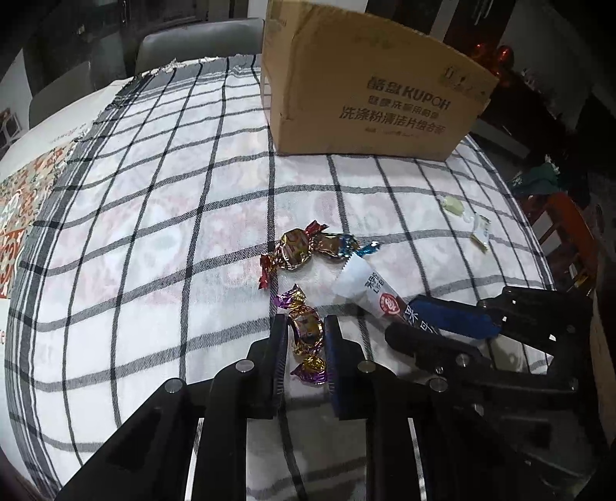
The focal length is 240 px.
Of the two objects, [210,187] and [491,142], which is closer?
[210,187]

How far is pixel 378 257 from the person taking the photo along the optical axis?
0.177 m

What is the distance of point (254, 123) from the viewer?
0.782 feet

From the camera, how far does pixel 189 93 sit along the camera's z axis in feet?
0.898

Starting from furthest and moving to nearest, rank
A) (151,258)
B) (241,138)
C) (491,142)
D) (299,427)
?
(491,142), (241,138), (151,258), (299,427)

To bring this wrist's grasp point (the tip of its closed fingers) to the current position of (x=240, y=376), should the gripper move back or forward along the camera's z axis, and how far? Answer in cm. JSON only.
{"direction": "back", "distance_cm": 5.8}

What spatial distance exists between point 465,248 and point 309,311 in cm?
17.9

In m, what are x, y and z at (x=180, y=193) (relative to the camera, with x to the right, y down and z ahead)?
(-0.108, -0.059, 0.178)

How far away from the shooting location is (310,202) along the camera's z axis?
19.1 cm

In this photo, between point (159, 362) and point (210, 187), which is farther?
point (210, 187)

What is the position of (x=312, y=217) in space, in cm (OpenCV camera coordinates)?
(0.6, -3.5, 18.4)

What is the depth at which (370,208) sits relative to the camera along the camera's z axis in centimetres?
19.9

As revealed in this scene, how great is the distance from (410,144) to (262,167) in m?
0.167

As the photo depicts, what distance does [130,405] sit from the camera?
0.100m

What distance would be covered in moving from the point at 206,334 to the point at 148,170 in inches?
6.92

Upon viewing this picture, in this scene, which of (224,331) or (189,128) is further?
(189,128)

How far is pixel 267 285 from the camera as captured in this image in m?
0.153

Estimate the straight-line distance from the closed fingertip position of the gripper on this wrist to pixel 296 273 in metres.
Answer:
0.041

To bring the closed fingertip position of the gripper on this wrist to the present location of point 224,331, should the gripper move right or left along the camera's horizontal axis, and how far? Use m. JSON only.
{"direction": "left", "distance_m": 0.050}

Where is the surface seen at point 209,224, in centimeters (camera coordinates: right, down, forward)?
(-7.3, -2.9, 16.9)

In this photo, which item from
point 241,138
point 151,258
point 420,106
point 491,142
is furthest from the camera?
point 491,142

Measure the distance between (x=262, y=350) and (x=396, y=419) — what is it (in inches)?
2.30

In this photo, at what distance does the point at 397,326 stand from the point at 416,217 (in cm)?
13.1

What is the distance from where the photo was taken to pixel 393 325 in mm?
116

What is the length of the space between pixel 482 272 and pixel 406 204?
0.106 m

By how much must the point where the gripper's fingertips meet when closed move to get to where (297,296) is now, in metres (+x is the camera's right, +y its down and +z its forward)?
(-0.004, -0.015, 0.003)

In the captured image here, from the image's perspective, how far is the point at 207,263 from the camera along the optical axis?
15.4cm
